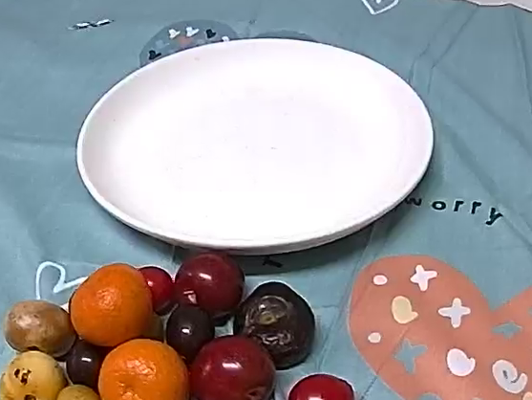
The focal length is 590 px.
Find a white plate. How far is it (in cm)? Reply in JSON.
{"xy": [242, 145], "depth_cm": 43.3}
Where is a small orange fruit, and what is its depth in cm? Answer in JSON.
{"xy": [141, 383], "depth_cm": 27.9}
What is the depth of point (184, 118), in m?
0.46
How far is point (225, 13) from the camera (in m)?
0.57
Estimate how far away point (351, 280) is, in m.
0.34
